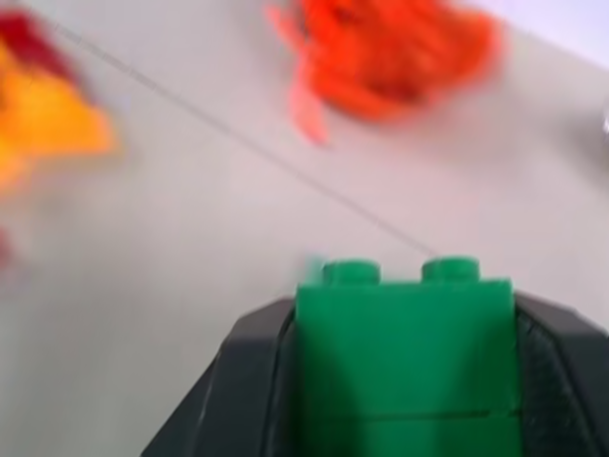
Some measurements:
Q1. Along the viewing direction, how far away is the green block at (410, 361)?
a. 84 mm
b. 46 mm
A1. a.

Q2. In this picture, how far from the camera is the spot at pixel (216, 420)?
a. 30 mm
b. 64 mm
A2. b.

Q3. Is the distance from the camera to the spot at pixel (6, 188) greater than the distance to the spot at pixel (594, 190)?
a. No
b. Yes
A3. a.

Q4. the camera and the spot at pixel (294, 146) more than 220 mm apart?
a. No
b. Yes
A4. b.

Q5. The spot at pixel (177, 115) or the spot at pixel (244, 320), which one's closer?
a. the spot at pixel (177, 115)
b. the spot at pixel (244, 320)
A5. b.

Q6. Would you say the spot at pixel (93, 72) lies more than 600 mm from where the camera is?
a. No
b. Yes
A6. a.

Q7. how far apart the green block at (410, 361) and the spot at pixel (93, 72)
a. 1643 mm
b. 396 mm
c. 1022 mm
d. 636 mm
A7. b.

